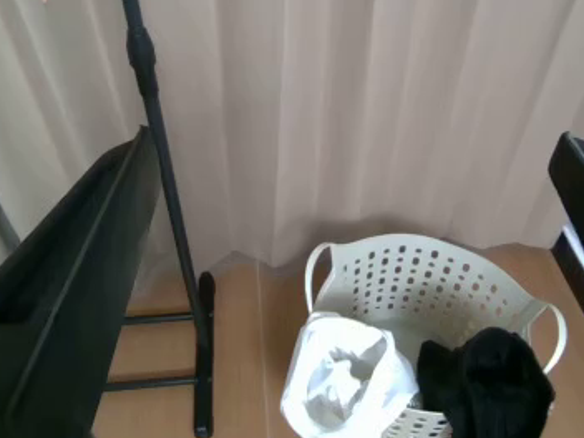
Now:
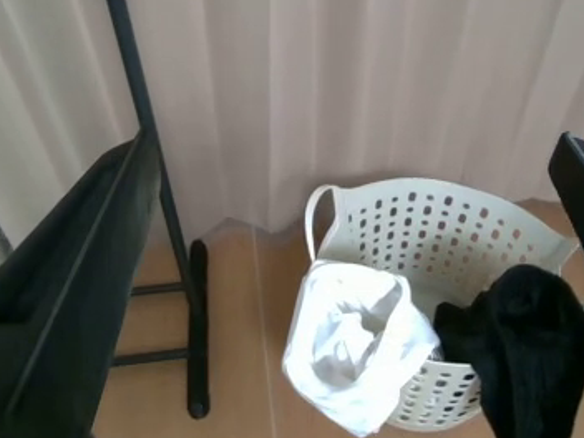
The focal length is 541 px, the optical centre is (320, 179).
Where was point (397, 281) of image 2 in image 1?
[382, 335]
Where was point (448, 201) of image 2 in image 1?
[435, 255]
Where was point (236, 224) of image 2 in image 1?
[242, 258]
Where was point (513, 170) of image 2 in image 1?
[499, 218]
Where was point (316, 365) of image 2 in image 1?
[309, 404]
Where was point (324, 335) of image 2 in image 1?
[317, 380]
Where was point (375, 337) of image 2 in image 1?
[362, 385]
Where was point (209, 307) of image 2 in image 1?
[215, 336]
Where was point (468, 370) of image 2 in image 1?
[441, 418]
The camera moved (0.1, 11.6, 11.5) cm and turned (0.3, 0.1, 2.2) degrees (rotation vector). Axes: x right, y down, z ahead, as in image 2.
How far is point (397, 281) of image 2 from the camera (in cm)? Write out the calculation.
Match in image 1: (382, 335)
Lens distortion: small
Without the rotation = (382, 335) rotated by (-0.3, -0.1, -2.2) degrees = (387, 336)
Shift in y = 336 - 281 = 55 px
Pixels from centre = 336 - 179 = 157 px
Depth = (focal length × move down - pixels from centre × move ahead) / shift = (541 × 11.6 - 157 × 11.5) / 55 = (6275.6 - 1805.5) / 55 = 4470.1 / 55 = 81.3 cm
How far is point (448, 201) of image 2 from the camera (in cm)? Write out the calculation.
Match in image 1: (435, 255)
Lens distortion: small
Without the rotation = (435, 255) rotated by (-0.3, -0.1, -2.2) degrees = (437, 253)
Shift in y = 253 - 201 = 52 px
Pixels from centre = 253 - 179 = 74 px
Depth = (focal length × move down - pixels from centre × move ahead) / shift = (541 × 11.6 - 74 × 11.5) / 52 = (6275.6 - 851) / 52 = 5424.6 / 52 = 104.3 cm
